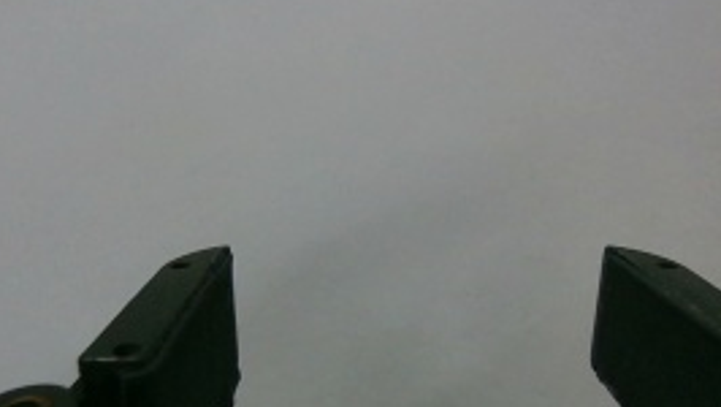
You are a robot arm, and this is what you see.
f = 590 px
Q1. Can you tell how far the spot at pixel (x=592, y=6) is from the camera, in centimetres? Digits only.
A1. 23.6

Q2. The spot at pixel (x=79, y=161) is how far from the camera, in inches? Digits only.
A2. 8.6

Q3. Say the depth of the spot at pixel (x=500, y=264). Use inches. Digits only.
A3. 6.7

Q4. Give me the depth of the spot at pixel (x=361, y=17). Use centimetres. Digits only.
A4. 25.1

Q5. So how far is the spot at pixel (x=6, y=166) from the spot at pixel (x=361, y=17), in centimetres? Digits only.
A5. 15.1

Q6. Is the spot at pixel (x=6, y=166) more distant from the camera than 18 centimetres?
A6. yes

